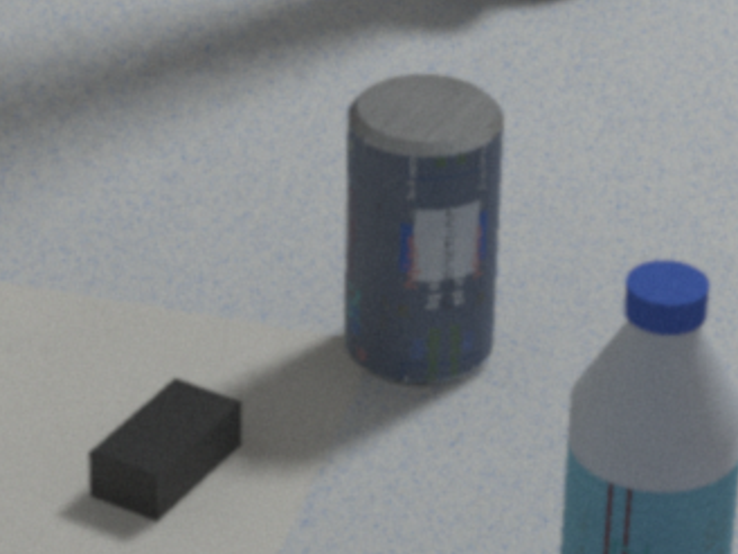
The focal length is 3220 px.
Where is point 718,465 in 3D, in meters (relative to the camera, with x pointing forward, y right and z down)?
(1.167, 0.127, 0.068)

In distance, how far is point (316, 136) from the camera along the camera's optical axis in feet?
5.19

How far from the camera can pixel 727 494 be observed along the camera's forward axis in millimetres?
1181

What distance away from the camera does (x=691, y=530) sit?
1176 millimetres

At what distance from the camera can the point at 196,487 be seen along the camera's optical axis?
1.33m

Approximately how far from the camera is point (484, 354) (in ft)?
4.61

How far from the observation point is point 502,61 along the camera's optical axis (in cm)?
164.9

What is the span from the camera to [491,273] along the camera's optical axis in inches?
54.58

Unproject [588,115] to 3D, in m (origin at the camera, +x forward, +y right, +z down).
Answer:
(1.603, 0.109, -0.080)

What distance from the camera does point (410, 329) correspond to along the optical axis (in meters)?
1.38

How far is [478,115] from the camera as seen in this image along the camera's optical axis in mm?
1353

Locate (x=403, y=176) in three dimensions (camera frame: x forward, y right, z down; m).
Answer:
(1.340, 0.014, -0.042)
